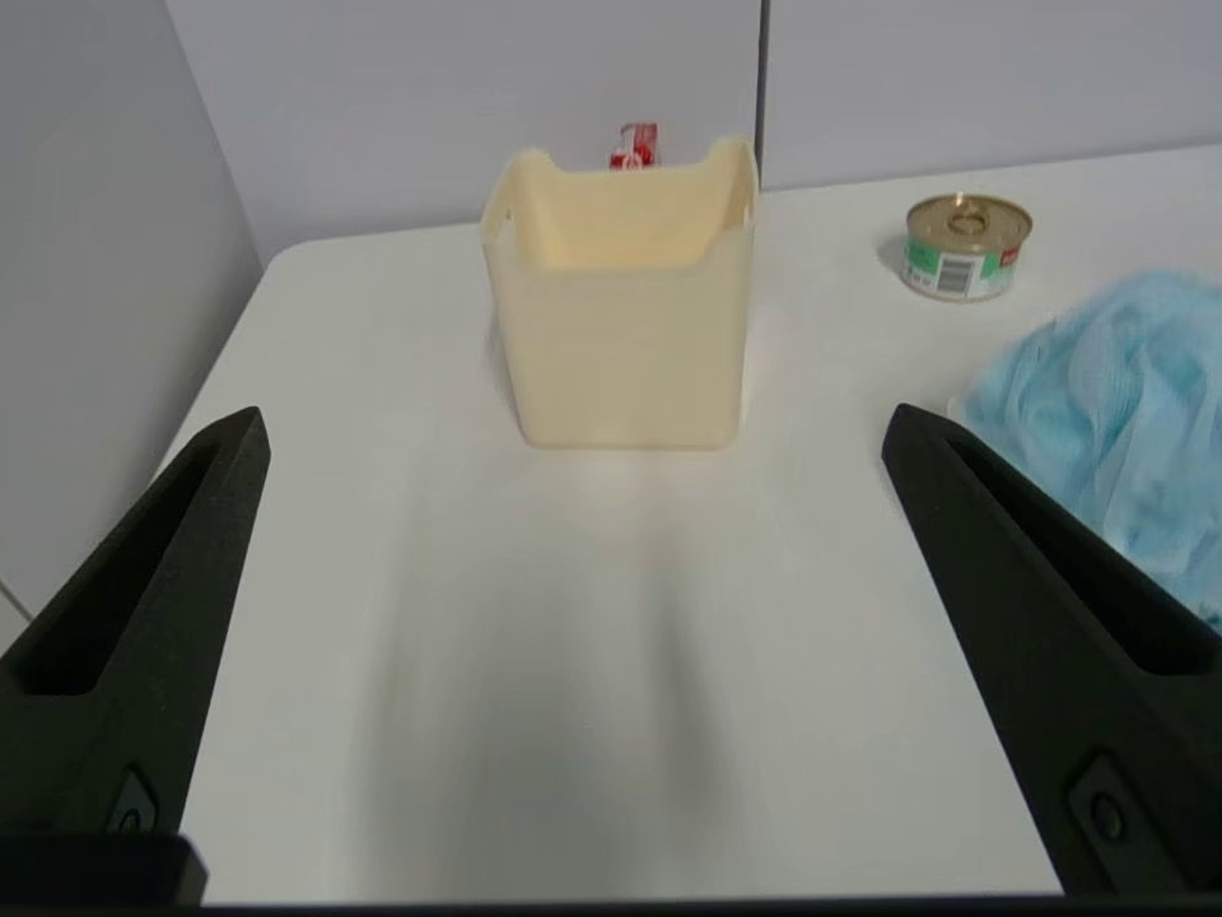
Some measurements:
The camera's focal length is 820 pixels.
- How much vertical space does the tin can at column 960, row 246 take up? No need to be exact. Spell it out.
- Four centimetres
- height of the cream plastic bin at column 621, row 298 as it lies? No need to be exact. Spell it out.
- Twelve centimetres
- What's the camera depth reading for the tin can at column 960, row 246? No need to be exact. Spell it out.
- Forty-five centimetres
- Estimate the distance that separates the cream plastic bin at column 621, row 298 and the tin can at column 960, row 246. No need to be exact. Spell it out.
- Twenty-three centimetres
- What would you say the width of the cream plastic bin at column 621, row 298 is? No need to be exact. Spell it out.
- Eleven centimetres
